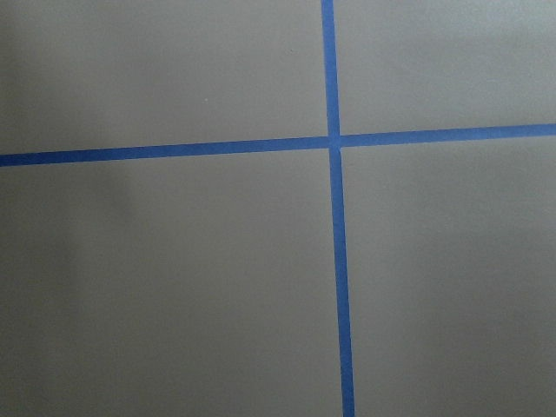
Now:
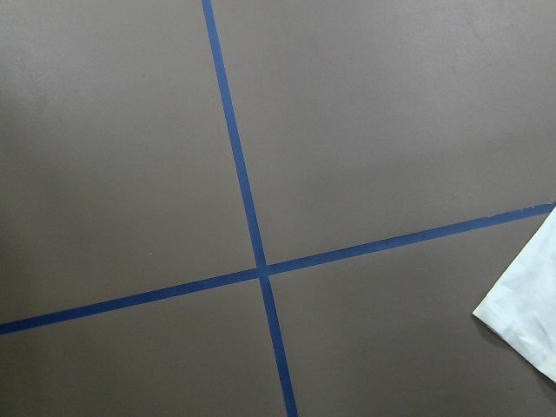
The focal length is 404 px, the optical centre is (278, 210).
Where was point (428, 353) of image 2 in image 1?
[507, 262]
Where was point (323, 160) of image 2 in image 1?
[430, 19]
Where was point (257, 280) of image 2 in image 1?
[327, 150]
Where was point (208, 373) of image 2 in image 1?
[257, 243]
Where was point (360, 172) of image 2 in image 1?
[471, 41]
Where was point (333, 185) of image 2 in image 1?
[436, 52]
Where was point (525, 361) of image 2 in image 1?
out of view
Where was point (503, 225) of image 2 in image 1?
out of view
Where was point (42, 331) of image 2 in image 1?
[75, 168]
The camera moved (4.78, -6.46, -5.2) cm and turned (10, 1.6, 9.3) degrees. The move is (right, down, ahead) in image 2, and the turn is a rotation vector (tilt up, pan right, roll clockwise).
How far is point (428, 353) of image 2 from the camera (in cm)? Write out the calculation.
Same point in image 1: (507, 262)
Lens distortion: small
Corrected for the turn = (507, 262) rotated by (-10, -1.6, -9.3) degrees = (510, 296)
Shift in x = 510 - 428 = 82 px
Pixels from centre = 510 - 278 = 232 px
Depth = (focal length × move right - pixels from centre × move ahead) / shift = (404 × 4.78 - 232 × (-5.2)) / 82 = (1931.12 - (-1206.4)) / 82 = 3137.52 / 82 = 38.3 cm
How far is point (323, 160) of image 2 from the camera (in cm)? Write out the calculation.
Same point in image 1: (430, 19)
Lens distortion: small
Corrected for the turn = (430, 19) rotated by (-10, -1.6, -9.3) degrees = (383, 81)
Shift in y = 81 - 160 = -79 px
Pixels from centre = 81 - 210 = -129 px
Depth = (focal length × move down - pixels from centre × move ahead) / shift = (404 × (-6.46) - (-129) × (-5.2)) / (-79) = (-2609.84 - 670.8) / (-79) = -3280.64 / (-79) = 41.5 cm
